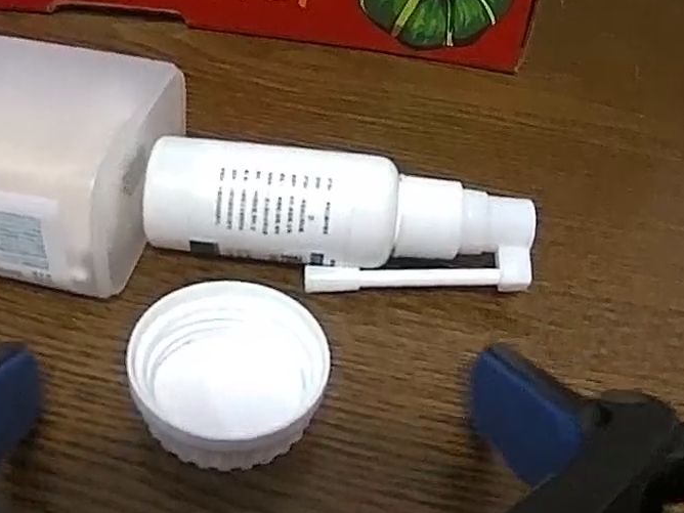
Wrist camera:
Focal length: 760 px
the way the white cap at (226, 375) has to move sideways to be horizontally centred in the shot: right.
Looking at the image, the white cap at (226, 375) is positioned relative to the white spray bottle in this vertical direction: down.
